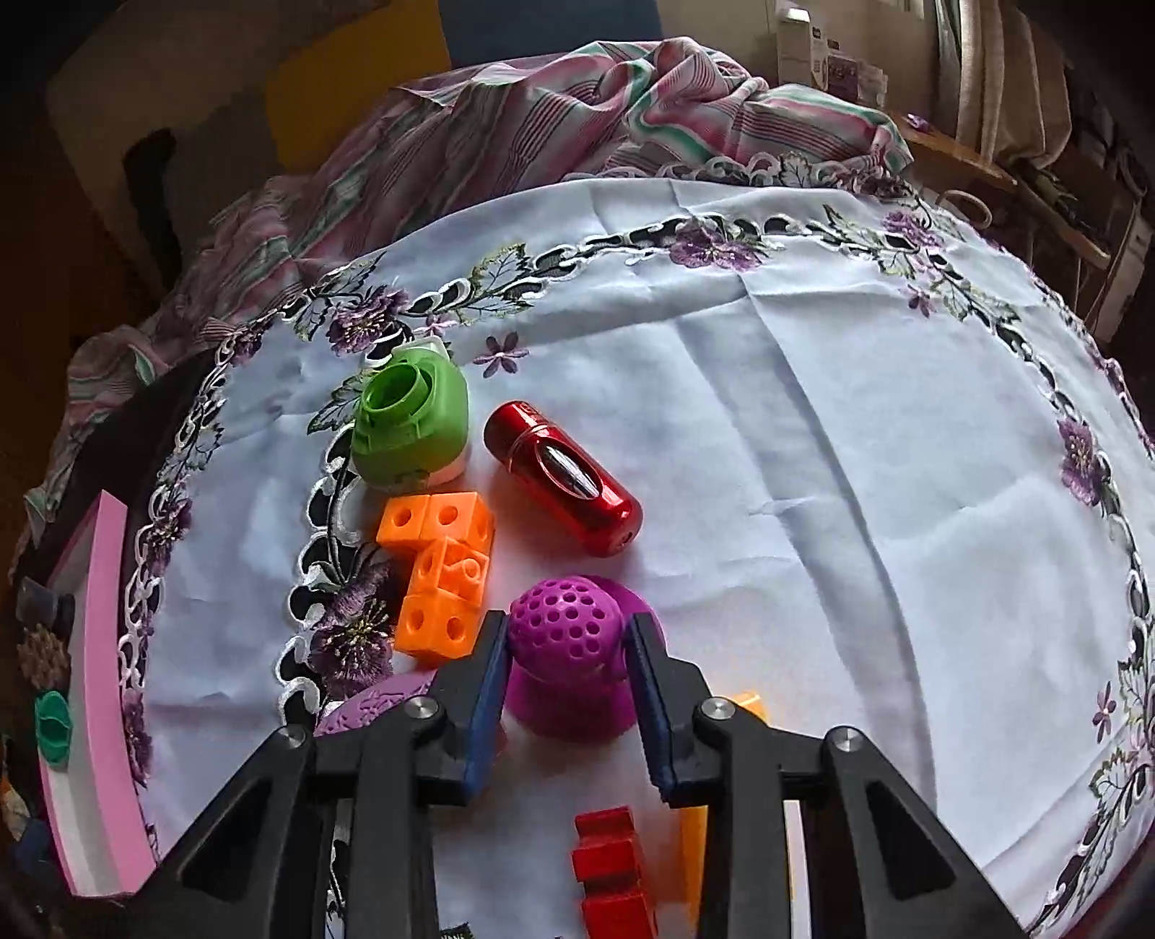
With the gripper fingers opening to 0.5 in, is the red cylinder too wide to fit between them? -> yes
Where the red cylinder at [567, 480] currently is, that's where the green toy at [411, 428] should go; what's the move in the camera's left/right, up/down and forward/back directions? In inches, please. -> 2.3 in right, 0.8 in down, 0.4 in back
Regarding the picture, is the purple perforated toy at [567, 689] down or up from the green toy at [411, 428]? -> down
